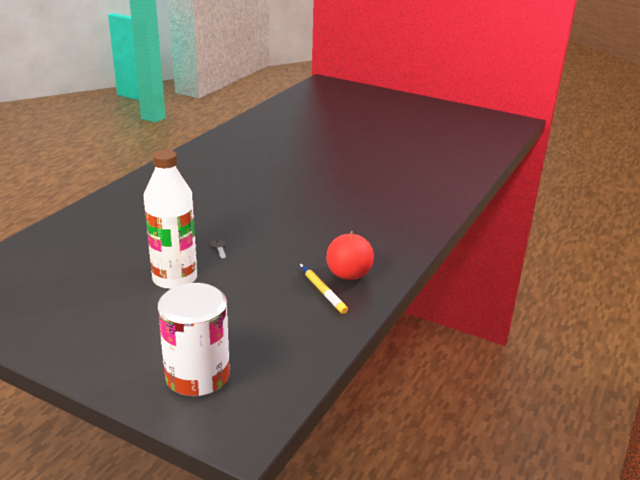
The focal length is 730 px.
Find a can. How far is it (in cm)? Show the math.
Location: (194, 338)
Endpoints: (191, 283), (196, 396)
Span in the image = √((196 − 191)² + (396 − 283)²) = 113 px
Real span ≈ 12.6 cm
Depth = focal length × real span / span in the image = 730 × 12.6 / 113 = 81.4 cm
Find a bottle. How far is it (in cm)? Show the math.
Location: (170, 224)
Endpoints: (146, 220), (192, 216)
Span in the image = √((192 − 146)² + (220 − 216)²) = 46 px
Real span ≈ 6.1 cm
Depth = focal length × real span / span in the image = 730 × 6.1 / 46 = 96.8 cm
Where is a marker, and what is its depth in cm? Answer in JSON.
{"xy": [325, 290], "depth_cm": 99.6}
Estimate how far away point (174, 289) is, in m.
0.812
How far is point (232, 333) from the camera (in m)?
0.925
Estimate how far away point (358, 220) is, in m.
1.190
